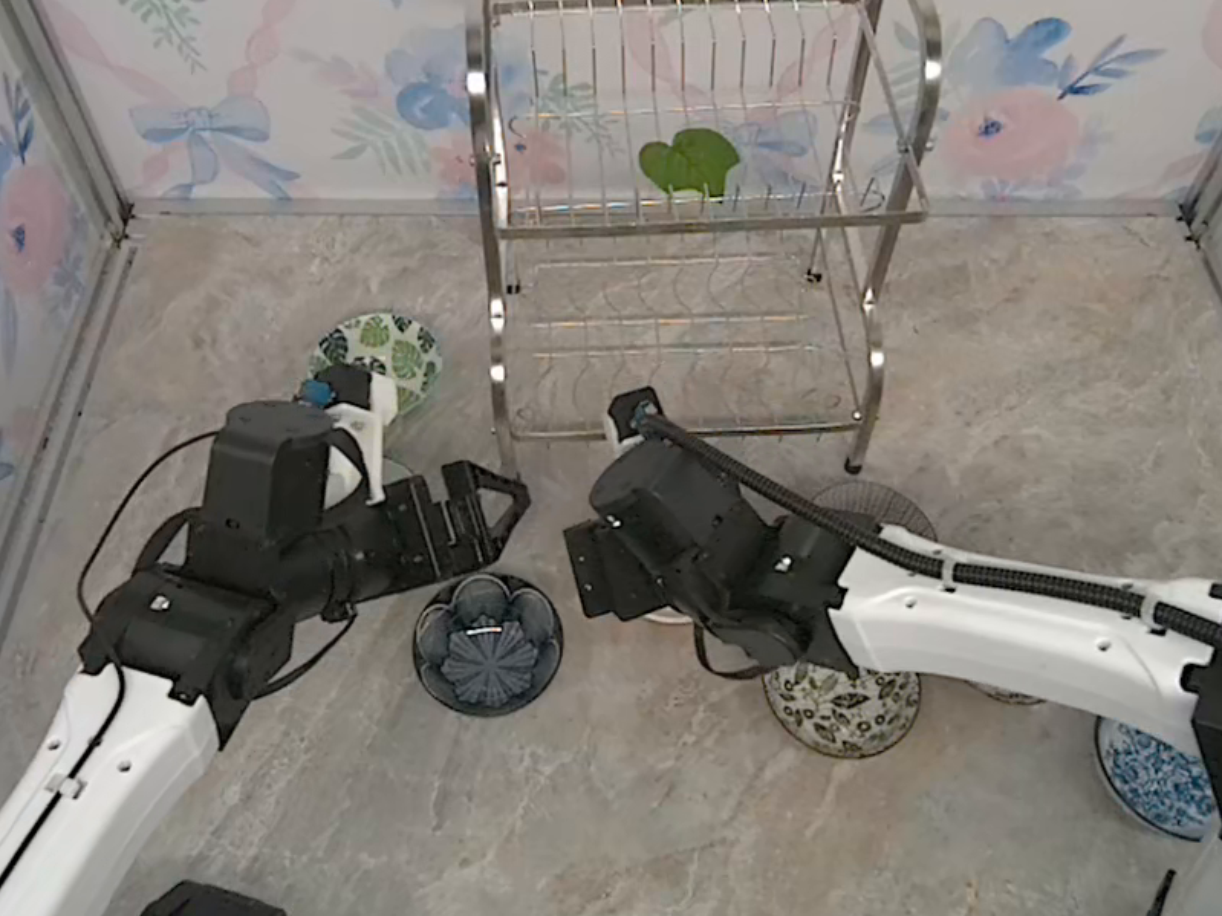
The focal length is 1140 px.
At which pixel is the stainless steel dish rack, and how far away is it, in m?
(682, 188), 0.857 m
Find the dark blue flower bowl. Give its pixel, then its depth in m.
(487, 643), 0.908 m
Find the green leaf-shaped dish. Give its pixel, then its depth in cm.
(695, 161), 88.1 cm
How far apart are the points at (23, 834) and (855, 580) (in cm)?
39.4
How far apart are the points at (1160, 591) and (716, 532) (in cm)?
23.3
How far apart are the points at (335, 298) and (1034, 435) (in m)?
0.689
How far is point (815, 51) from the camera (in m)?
1.131
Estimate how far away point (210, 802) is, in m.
0.844
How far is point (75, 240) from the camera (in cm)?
121.2
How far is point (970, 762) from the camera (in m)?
0.858
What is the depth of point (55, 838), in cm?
46.6
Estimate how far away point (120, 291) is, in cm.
118.1
